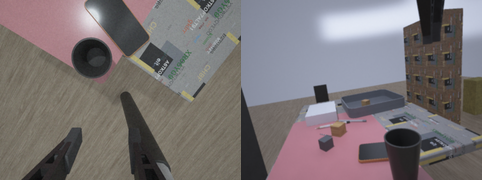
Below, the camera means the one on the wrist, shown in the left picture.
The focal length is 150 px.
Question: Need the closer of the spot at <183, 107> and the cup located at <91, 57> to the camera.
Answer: cup located at <91, 57>

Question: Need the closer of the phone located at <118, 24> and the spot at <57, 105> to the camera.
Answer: phone located at <118, 24>

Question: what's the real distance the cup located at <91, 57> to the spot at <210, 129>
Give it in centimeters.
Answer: 138.6

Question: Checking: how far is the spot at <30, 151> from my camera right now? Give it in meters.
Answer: 1.240

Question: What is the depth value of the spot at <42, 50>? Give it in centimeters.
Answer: 105.7

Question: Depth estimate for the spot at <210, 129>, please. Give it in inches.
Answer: 52.3

